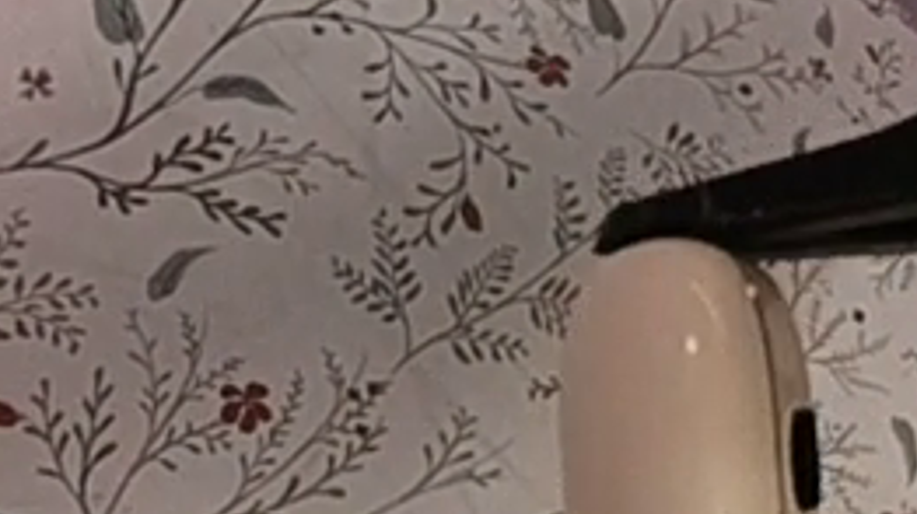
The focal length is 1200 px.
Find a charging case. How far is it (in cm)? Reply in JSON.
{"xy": [687, 424], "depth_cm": 12.3}
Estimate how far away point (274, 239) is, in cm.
31.2
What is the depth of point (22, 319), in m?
0.258
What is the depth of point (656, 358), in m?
0.125
